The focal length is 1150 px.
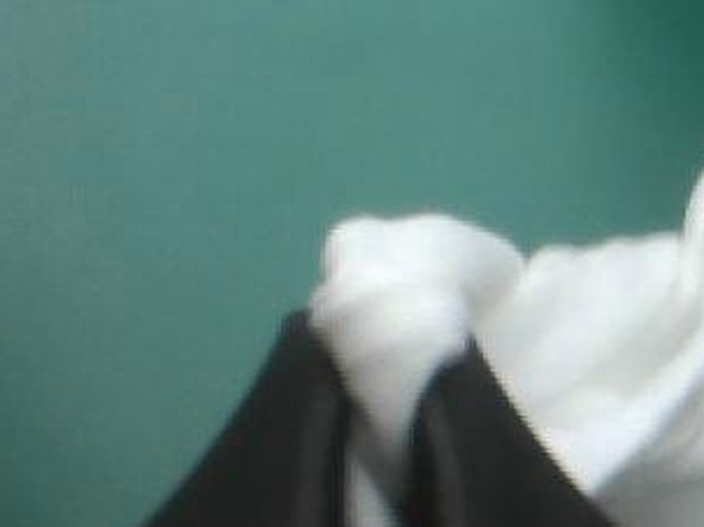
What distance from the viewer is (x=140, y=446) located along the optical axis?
0.57 m

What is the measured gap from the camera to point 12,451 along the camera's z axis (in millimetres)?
576

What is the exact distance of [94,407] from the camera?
585 millimetres

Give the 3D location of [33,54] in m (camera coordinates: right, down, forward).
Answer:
(-0.199, -0.131, 0.713)

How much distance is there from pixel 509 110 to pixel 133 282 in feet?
0.76

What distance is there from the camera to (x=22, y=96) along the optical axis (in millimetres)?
696

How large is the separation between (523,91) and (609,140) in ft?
0.19

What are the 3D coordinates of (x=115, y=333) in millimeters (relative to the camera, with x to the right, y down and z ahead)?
(-121, 35, 605)

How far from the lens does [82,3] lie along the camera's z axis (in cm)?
73.6

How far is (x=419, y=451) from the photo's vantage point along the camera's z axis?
98 millimetres

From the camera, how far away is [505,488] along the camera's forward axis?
0.281 feet

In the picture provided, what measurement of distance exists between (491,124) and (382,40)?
9.5cm

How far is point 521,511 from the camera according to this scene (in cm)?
8.3

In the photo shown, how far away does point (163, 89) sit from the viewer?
68.9 centimetres

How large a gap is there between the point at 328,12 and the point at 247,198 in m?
0.15

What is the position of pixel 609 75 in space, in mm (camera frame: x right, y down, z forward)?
(152, -111, 668)
